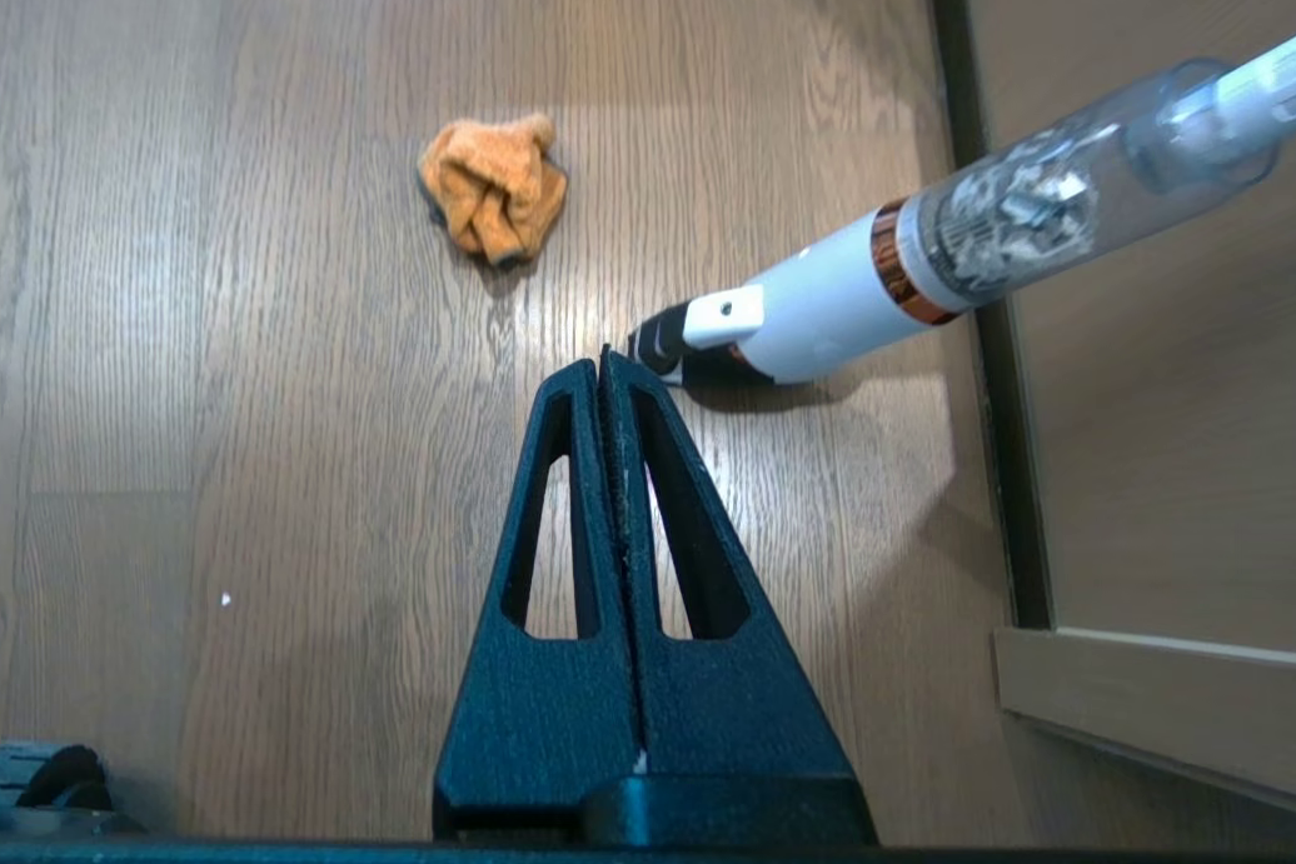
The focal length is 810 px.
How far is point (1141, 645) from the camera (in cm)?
46.5
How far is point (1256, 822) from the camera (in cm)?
56.0
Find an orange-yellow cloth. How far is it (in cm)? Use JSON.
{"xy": [489, 178], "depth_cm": 59.8}
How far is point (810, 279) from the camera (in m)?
0.477
